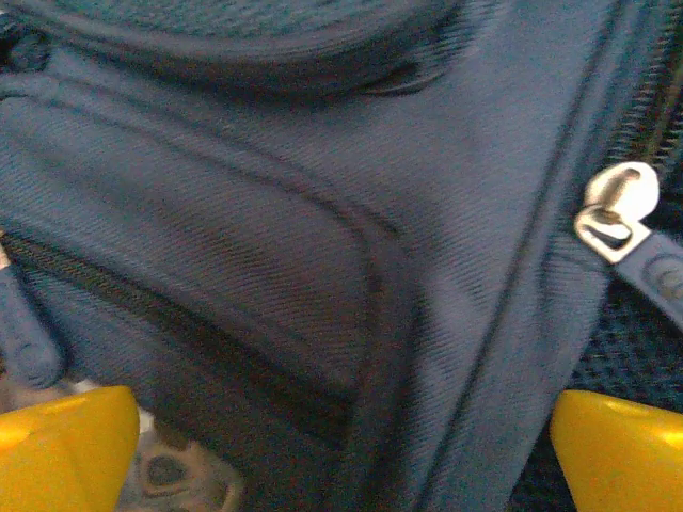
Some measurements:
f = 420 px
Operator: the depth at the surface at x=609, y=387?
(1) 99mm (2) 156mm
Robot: (1) 99mm
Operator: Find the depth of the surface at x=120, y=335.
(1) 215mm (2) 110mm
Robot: (2) 110mm
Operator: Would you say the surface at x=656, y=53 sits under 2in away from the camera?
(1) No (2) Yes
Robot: (1) No
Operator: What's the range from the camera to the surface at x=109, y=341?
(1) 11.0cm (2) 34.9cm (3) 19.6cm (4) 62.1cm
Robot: (1) 11.0cm
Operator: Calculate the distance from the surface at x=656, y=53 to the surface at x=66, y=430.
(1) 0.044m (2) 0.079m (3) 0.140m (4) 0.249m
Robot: (3) 0.140m
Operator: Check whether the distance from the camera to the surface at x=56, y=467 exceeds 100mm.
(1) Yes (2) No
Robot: (2) No
